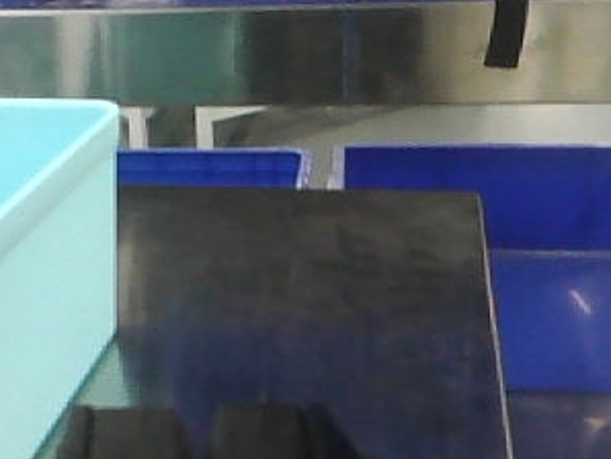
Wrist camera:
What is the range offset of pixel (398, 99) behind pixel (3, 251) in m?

0.28 meters.

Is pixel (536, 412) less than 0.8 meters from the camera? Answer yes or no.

No.

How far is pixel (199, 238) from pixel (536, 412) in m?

0.70 meters.

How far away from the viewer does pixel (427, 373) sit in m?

0.41 meters.

